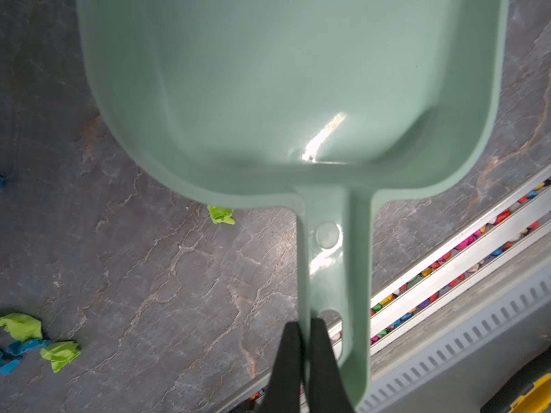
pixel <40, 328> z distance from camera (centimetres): 23.1
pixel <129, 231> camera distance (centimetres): 20.3
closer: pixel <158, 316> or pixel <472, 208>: pixel <472, 208>
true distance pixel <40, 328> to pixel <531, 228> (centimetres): 45.8
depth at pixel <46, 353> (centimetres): 23.2
